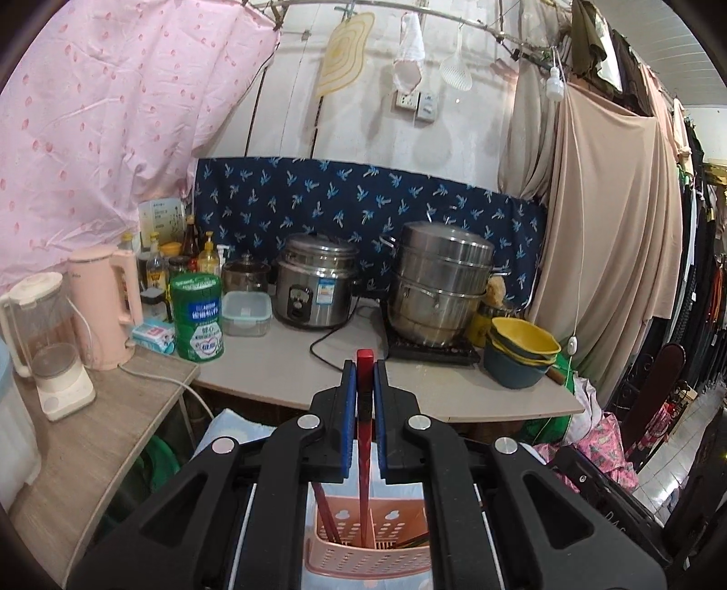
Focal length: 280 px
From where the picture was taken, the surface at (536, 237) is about 97.1 centimetres away.
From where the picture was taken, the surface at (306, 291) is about 76.7 centimetres away.
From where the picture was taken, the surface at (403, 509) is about 24.8 centimetres away.
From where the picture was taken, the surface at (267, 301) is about 81.3 centimetres away.
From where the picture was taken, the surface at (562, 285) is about 92.4 centimetres away.
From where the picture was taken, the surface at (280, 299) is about 80.7 centimetres away.
